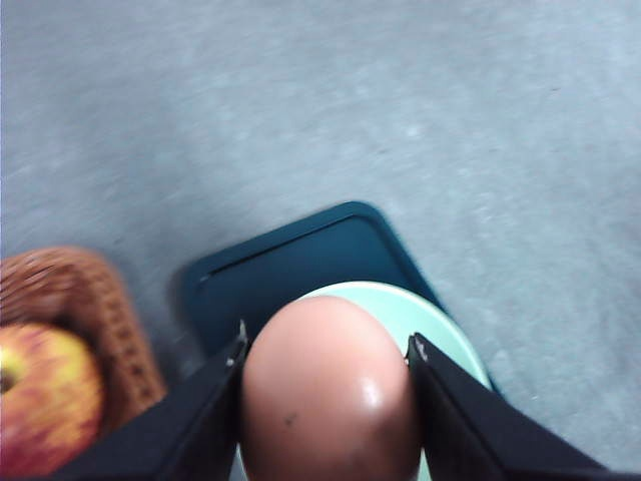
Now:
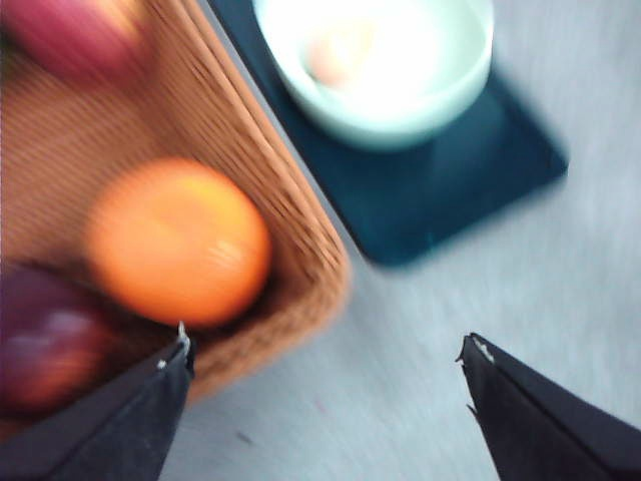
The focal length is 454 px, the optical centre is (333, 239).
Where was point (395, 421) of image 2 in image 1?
out of view
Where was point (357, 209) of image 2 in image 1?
out of view
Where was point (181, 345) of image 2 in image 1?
on the gripper
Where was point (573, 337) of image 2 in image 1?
out of view
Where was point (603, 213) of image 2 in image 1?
out of view
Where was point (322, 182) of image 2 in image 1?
out of view
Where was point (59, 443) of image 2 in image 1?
on the gripper
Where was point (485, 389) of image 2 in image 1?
on the gripper
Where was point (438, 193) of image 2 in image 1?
out of view
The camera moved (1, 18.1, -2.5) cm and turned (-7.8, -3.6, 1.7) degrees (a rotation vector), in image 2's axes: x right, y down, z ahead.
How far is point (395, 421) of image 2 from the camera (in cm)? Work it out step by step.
Same point in image 1: out of view, so can't triangulate
Estimated depth ≈ 25.3 cm
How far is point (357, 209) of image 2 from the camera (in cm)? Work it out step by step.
Same point in image 1: out of view, so can't triangulate
Estimated depth ≈ 29.0 cm
